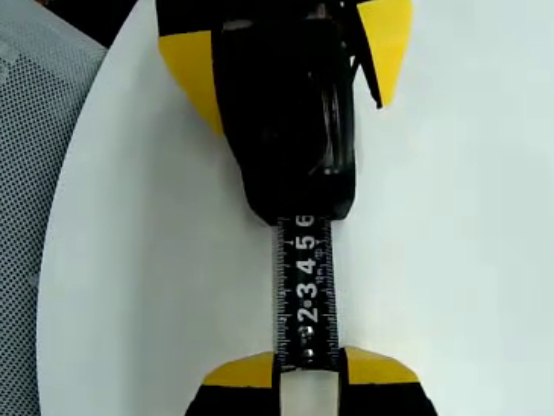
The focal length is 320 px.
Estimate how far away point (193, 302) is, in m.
0.138
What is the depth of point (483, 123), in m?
0.159
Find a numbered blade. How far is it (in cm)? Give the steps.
Location: (305, 321)
Opposite edges: (277, 293), (334, 293)
Apparent size = 334 - 277 = 57 px
Physical size ≈ 2.2 cm
Depth = focal length * physical size / apparent size = 320 * 2.2 / 57 = 12.4 cm
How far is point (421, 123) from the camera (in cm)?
16.2
